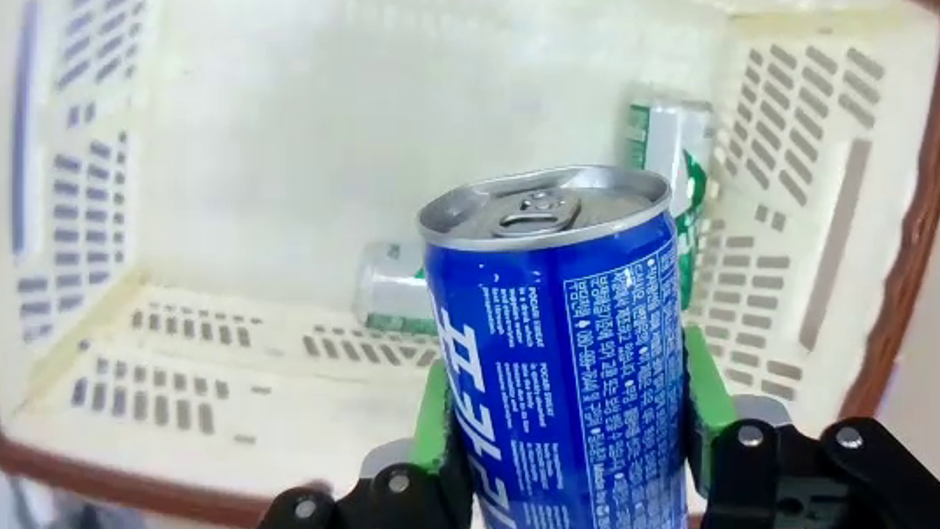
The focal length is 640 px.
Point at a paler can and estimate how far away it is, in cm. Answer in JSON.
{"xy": [392, 289], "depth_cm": 35.9}
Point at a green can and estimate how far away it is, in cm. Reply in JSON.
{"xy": [674, 155], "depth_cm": 36.7}
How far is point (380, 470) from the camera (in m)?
0.104
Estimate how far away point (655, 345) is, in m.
0.110
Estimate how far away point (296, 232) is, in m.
0.375
